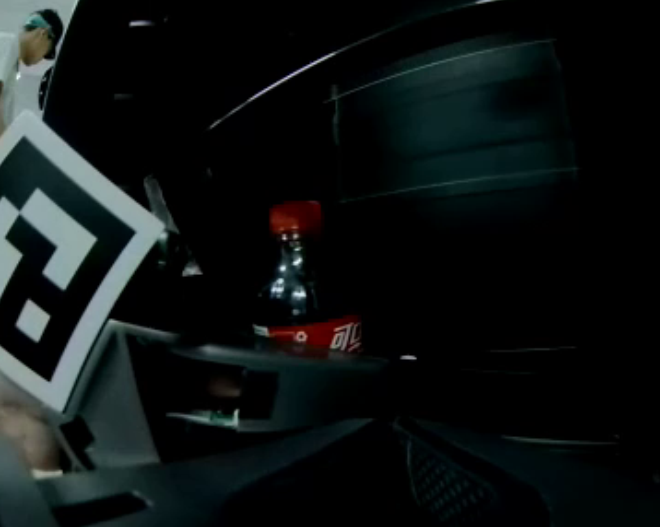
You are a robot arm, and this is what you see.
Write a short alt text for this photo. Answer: A bottle of dark drink with a red cap and red label stands in a very dark space.
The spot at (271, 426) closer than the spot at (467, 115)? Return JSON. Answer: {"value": true}
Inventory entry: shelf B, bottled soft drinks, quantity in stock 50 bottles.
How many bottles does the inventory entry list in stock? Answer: The entry lists 50 bottles in stock.
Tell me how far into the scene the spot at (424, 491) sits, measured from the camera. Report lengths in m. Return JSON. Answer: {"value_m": 0.072}
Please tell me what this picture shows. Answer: It shows a red-capped bottle with a red label in a dark setting, with dark gripper parts at the bottom and part of a person at the top left.
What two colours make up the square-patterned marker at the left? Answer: Black and white
